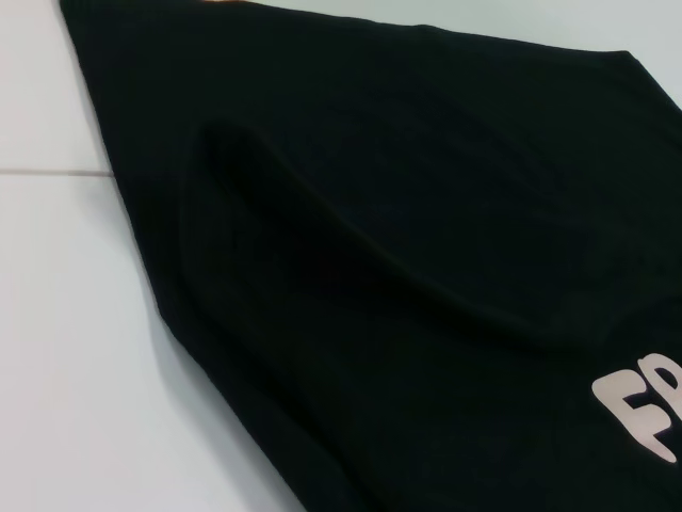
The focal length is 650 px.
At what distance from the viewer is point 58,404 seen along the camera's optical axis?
0.21 m

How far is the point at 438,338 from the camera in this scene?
280mm

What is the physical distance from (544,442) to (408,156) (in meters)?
0.18

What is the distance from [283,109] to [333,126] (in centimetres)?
3.0

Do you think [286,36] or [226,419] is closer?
[226,419]

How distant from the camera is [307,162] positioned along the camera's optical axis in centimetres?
34.1

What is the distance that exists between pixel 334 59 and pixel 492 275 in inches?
7.09

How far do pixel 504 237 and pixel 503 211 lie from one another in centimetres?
2.0

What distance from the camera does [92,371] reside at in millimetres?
222

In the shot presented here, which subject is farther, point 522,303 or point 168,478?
point 522,303

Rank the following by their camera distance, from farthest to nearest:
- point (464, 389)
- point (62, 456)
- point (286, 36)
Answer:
1. point (286, 36)
2. point (464, 389)
3. point (62, 456)

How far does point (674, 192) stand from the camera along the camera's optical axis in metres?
0.45

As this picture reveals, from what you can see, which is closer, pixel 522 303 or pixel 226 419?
pixel 226 419

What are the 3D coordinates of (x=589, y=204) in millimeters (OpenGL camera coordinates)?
(157, 34, -402)

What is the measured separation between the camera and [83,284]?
0.804ft

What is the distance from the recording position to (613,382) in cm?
29.9

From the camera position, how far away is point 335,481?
0.705 feet

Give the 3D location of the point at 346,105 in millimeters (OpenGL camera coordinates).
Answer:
(8, 92, -389)

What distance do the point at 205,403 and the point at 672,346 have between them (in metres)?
0.24

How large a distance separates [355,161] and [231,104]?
73 mm

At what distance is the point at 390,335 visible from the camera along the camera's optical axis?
272mm

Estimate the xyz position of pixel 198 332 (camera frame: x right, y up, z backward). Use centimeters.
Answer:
(-5.0, -2.7, -24.1)

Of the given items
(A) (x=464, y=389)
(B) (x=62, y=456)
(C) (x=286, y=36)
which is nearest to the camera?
(B) (x=62, y=456)
